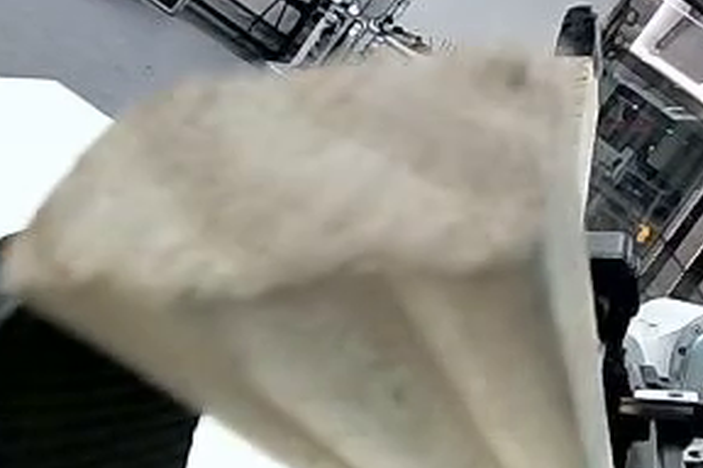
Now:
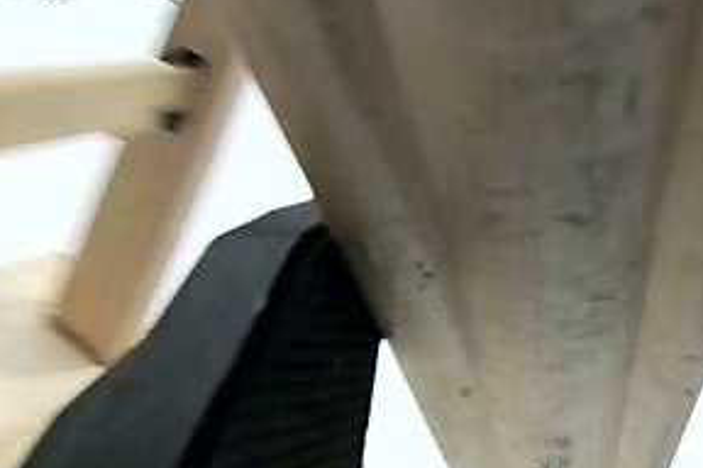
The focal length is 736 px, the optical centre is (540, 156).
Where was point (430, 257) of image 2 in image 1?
moved
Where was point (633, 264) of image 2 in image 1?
moved
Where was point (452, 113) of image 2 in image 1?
moved
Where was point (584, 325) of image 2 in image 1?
moved
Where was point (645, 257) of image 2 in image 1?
moved
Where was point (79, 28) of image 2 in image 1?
out of view
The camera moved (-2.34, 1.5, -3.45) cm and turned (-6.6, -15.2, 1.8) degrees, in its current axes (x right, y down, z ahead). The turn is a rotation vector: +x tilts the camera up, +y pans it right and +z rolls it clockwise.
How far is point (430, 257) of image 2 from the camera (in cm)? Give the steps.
Same point in image 1: it moved, so can't triangulate
Depth: about 7.0 cm
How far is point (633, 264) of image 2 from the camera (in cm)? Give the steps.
Same point in image 1: it moved, so can't triangulate
Depth: about 6.9 cm
